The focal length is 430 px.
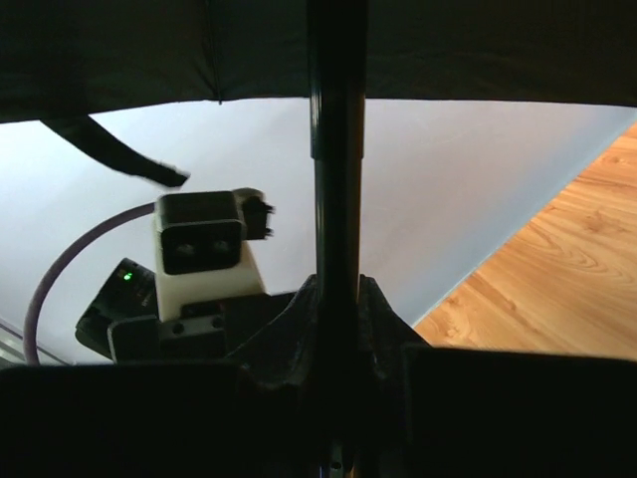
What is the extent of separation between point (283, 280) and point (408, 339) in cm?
60.8

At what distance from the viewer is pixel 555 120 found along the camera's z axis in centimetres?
70.8

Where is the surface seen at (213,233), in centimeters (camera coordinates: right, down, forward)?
(-5.4, -0.3, 22.2)

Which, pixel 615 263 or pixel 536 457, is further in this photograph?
pixel 615 263

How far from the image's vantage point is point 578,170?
0.70 metres

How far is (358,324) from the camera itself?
100 millimetres

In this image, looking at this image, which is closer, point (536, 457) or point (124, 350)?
point (536, 457)

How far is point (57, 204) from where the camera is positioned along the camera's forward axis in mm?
585

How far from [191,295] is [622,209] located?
624 mm

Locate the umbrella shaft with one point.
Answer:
(336, 199)

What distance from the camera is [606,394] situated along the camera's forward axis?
0.105ft

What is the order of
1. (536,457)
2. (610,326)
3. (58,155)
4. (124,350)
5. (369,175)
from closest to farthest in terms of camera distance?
(536,457) → (124,350) → (610,326) → (58,155) → (369,175)

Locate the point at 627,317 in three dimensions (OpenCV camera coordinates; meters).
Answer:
(0.366, 0.092, 0.484)

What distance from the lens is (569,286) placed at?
565 mm

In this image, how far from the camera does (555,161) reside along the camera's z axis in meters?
0.73

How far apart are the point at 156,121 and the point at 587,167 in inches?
26.82

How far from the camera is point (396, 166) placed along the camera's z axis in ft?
2.21

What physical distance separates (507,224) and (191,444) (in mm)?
761
